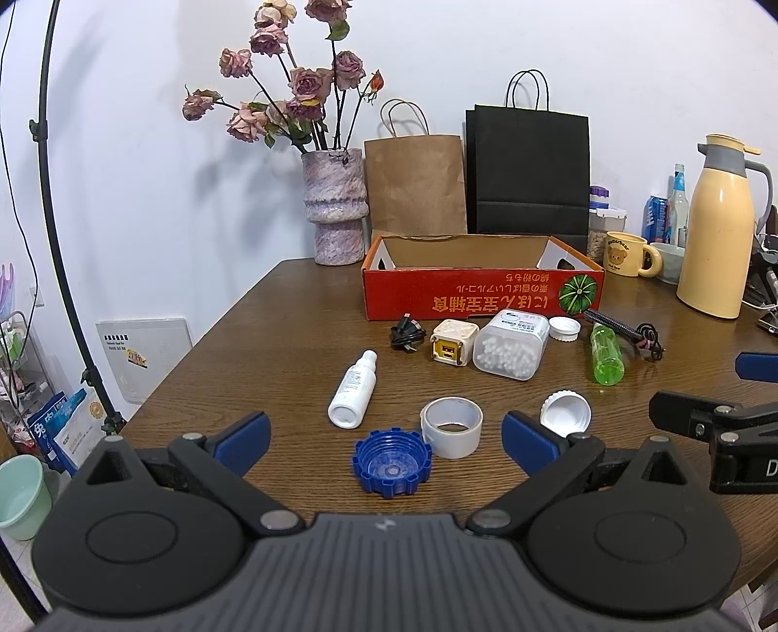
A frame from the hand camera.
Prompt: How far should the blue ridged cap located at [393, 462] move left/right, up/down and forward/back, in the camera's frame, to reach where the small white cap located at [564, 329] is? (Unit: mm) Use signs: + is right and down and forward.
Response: (210, -91, 158)

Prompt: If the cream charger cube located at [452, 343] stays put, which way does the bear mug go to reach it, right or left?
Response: left

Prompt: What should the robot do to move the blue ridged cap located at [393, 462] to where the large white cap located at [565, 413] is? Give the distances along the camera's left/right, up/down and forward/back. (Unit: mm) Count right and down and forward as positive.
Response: (138, -26, 15)

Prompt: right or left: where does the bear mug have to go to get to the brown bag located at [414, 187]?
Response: left

